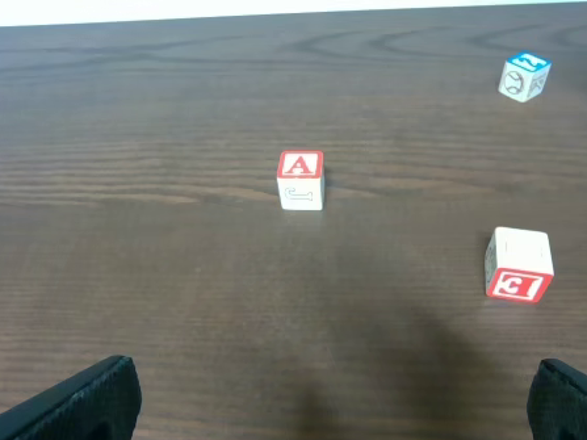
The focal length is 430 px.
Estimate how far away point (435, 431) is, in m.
0.21
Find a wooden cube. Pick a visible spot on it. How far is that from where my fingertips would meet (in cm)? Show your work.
Where the fingertips would meet: at (326, 380), depth ≈ 9.5 cm
Wooden cube: at (518, 255), depth ≈ 23.8 cm
Forward = object depth - fingertip depth = 23.8 - 9.5 = 14.3 cm
Right of the fingertips ≈ 10.5 cm
Down from the fingertips ≈ -1.9 cm
Straight-line distance = sqrt(forward^2 + right^2 + down^2) = sqrt(14.3^2 + 10.5^2 + (-1.9)^2) = 17.8 cm
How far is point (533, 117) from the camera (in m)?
0.38
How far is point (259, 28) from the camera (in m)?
0.53
